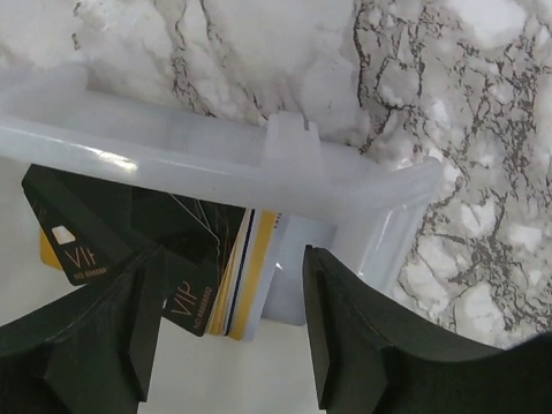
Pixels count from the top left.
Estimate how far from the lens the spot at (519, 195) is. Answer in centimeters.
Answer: ~20.1 cm
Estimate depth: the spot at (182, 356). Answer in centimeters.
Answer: ~20.3 cm
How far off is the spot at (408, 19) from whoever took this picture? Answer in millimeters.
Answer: ~172 mm
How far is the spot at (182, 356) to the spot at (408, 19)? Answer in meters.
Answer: ~0.170 m
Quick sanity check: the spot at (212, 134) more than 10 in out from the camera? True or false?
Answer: false
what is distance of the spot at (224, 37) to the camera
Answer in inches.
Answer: ~7.0 in
